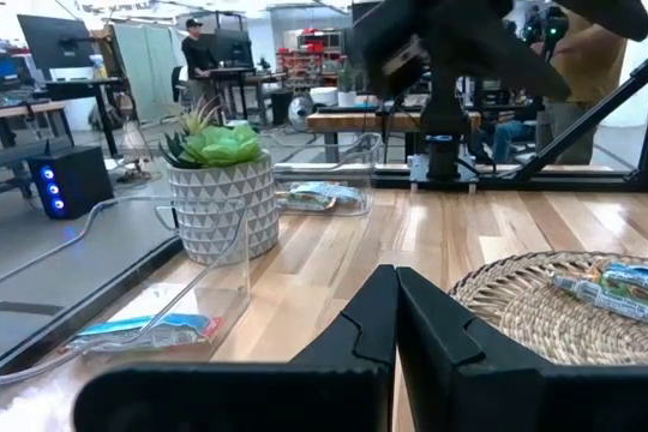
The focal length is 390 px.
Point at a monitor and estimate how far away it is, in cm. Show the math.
Location: (57, 36)
Edges: (27, 42), (89, 42)
Size in the image = 89 - 27 = 62 px
True size ≈ 57.6 cm
Depth = focal length * true size / size in the image = 390 * 57.6 / 62 = 362.3 cm
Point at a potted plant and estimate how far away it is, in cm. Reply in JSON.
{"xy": [220, 163], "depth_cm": 46.1}
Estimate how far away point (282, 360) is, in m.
0.337
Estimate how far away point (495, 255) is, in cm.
50.2
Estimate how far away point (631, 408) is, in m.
0.036
